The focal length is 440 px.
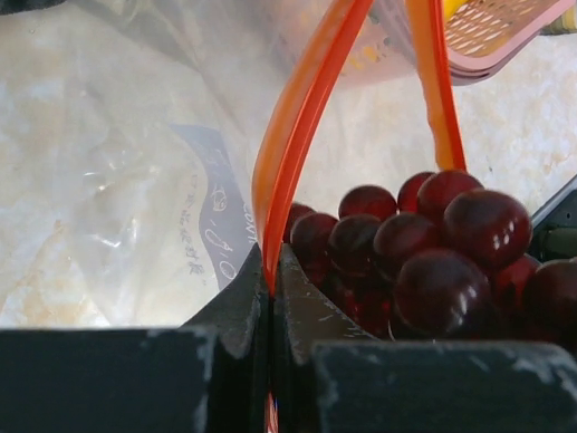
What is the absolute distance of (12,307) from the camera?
0.974 ft

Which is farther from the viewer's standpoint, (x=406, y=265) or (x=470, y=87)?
(x=470, y=87)

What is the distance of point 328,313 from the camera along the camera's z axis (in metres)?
0.090

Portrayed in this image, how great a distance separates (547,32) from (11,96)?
0.603 meters

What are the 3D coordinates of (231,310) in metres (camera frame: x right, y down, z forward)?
(-0.012, 0.019, 0.090)

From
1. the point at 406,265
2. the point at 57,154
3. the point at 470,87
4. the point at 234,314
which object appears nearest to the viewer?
the point at 234,314

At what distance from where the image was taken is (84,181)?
0.315 meters

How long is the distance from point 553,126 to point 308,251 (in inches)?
21.83

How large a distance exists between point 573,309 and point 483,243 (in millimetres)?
24

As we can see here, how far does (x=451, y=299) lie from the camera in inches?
4.19

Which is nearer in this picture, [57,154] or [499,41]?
[499,41]

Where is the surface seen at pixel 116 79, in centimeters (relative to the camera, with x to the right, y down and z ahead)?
(-13.1, -10.4, 32.2)

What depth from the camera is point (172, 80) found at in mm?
342

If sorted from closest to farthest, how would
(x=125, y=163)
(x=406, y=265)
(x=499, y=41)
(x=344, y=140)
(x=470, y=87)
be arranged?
(x=406, y=265)
(x=499, y=41)
(x=125, y=163)
(x=344, y=140)
(x=470, y=87)

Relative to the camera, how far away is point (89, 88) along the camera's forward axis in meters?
0.314

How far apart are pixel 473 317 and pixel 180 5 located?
1.092 feet

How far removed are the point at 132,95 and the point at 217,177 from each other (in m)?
0.093

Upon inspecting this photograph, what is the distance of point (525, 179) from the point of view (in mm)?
541

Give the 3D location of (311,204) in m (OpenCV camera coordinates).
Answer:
(0.021, -0.011, 0.405)

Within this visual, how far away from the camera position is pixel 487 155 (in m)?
0.509

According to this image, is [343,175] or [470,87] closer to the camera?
[343,175]

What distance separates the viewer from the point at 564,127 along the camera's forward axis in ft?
1.886

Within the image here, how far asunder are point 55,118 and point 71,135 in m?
0.016
